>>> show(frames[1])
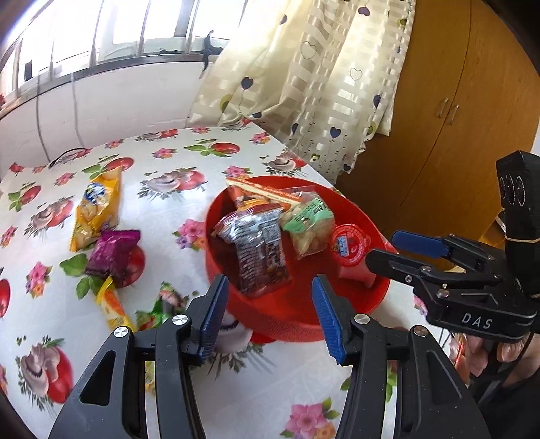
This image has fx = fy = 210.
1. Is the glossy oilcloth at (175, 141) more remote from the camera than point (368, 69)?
Nope.
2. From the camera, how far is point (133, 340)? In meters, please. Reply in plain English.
Point (133, 340) sits about 0.061 m away.
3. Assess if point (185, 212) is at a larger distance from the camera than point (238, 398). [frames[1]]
Yep.
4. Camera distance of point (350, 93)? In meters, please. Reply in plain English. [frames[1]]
That's 0.628 m.
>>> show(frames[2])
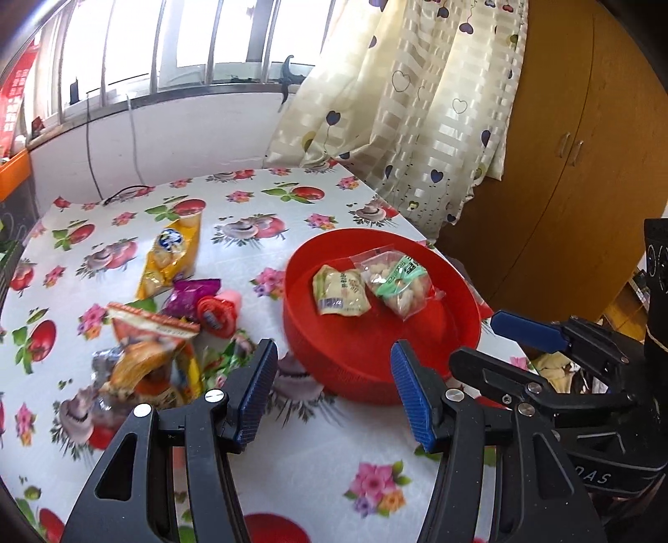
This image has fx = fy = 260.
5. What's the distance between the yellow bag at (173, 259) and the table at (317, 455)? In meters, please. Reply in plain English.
Best guess: 0.244 m.
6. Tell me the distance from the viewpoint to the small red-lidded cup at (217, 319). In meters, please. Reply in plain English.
I'd estimate 0.229 m.
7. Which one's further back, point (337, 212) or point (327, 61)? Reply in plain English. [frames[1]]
Point (327, 61).
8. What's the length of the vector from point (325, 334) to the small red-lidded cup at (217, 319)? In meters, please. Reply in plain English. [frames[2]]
0.109 m or so.
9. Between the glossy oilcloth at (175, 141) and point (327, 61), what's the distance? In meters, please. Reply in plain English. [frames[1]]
I'd say 0.545 m.
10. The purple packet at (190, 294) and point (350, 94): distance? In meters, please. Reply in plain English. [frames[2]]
Around 0.632 m.
